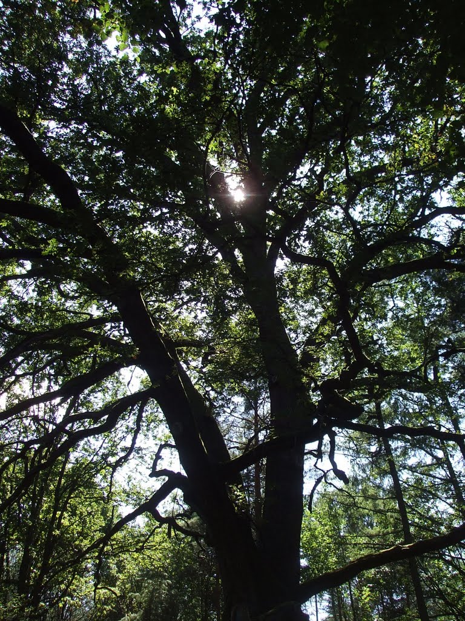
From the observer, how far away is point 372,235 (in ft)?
18.2

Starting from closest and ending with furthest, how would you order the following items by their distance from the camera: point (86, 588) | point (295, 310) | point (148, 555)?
1. point (295, 310)
2. point (148, 555)
3. point (86, 588)

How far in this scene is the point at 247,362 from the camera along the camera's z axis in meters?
6.61

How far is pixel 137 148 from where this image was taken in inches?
185

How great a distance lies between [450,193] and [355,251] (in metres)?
3.74

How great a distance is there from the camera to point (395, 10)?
2695 millimetres

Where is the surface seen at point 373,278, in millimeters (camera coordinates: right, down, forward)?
(1829, -411, 5051)

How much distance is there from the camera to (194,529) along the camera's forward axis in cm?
1738

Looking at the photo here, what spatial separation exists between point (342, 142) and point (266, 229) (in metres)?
1.84

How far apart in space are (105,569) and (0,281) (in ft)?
43.9

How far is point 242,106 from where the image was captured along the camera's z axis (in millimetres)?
4742

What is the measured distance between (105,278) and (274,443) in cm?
315

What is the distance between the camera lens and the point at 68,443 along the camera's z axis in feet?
17.3

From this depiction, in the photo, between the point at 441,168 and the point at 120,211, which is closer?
the point at 441,168

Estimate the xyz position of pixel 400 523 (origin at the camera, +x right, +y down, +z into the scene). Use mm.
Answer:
(6373, 8050, 14812)

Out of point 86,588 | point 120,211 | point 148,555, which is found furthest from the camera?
point 86,588

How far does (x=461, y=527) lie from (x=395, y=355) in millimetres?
3355

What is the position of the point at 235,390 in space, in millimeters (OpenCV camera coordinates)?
(53, 1555, 7570)

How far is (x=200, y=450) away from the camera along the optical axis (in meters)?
5.54

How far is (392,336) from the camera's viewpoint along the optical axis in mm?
8391

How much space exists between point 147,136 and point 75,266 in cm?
173

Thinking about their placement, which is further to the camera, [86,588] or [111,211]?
[86,588]

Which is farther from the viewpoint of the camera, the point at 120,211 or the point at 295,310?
the point at 295,310
